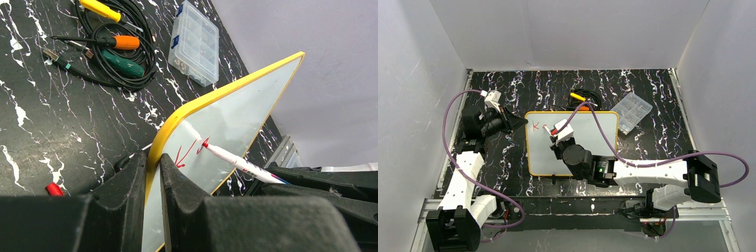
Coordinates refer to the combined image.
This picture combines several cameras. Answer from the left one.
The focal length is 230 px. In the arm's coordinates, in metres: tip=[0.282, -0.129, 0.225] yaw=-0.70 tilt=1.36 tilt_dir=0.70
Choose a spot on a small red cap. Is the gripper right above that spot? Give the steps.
Small red cap: pixel (54, 189)
Going straight down, the gripper lands at: (152, 155)
Gap right in the image ≈ -0.005 m
Gap up in the image ≈ 0.003 m
Image right, in the arm's axes = (cos(yaw), sin(yaw)) = (cos(-0.70), sin(-0.70)) = (0.765, -0.644)
Image up, in the arm's axes = (-sin(yaw), cos(yaw)) = (0.644, 0.765)
Move = gap right · image right + gap up · image up = -0.005 · (0.765, -0.644) + 0.003 · (0.644, 0.765) = (-0.002, 0.006) m
Target = tip + move = (0.282, -0.129) + (-0.002, 0.006) = (0.280, -0.123) m
Distance to move = √((-0.002)² + 0.006²) = 0.006 m
Lined up (within 0.02 m)? 0.006 < 0.02, so yes
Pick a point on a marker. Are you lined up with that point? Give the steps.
Marker: pixel (239, 162)
Going straight down, the gripper lands at: (152, 155)
Gap right in the image ≈ 0.092 m
Gap up in the image ≈ 0.009 m, ignoring height (the point only appears below the landing spot because of the viewpoint)
Image right, in the arm's axes = (cos(yaw), sin(yaw)) = (cos(-0.70), sin(-0.70)) = (0.765, -0.644)
Image up, in the arm's axes = (-sin(yaw), cos(yaw)) = (0.644, 0.765)
Move = gap right · image right + gap up · image up = 0.092 · (0.765, -0.644) + 0.009 · (0.644, 0.765) = (0.076, -0.052) m
Target = tip + move = (0.282, -0.129) + (0.076, -0.052) = (0.358, -0.181) m
Distance to move = √(0.076² + (-0.052)²) = 0.092 m
Lined up (within 0.02 m)? 0.092 ≥ 0.02, so no
